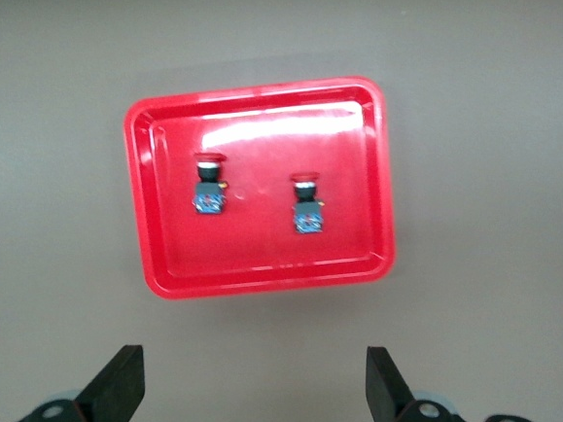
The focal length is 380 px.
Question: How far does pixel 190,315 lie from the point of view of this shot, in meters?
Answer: 0.530

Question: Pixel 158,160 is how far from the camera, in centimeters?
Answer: 50.7

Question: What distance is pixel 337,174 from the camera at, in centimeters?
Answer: 50.7

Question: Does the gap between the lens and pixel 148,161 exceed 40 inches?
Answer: no

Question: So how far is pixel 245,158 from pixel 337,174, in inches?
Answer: 4.9

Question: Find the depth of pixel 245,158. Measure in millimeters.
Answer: 507

